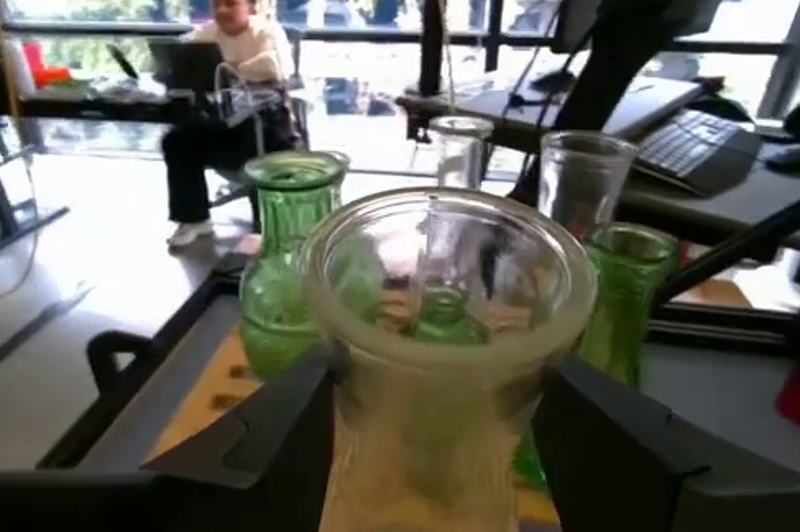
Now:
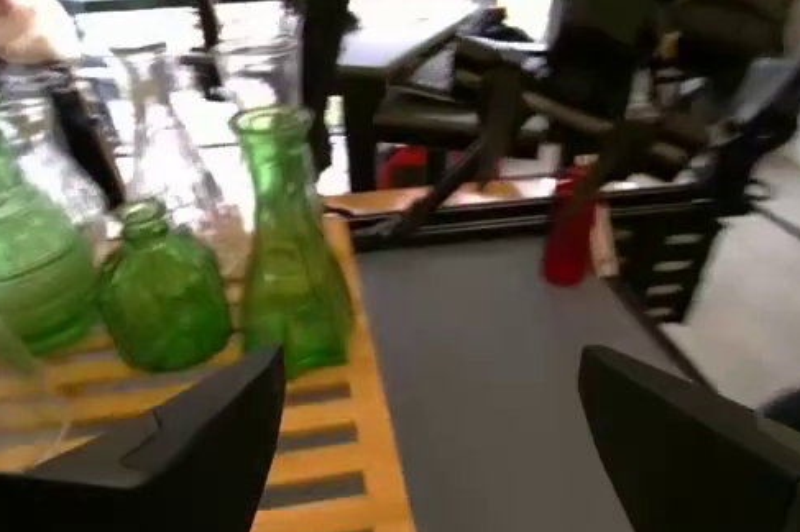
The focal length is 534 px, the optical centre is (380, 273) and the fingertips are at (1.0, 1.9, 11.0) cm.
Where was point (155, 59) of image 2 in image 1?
[471, 142]
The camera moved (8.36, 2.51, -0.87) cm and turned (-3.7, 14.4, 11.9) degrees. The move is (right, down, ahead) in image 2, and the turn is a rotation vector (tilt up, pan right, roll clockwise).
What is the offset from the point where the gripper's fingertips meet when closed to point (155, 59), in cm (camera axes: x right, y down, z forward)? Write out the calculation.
Match in image 1: (471, 142)
Lens distortion: small
Corrected for the turn = (471, 142) rotated by (3.7, -14.4, -11.9) degrees = (304, 103)
Shift in x = 304 - 155 = 149 px
Pixels from centre = 304 - 380 = -76 px
Depth = (focal length × move right - pixels from centre × move ahead) / shift = (534 × 8.36 - (-76) × (-0.87)) / 149 = (4464.24 - 66.12) / 149 = 4398.12 / 149 = 29.5 cm
Right of the camera ≈ -12.6 cm
Down from the camera ≈ -11.9 cm
From the fingertips = (right, down, depth) - fingertips = (-12.6, -11.9, 29.5) - (1.0, 1.9, 11.0) = (-13.6, -13.8, 18.5) cm
Between the fingers? no
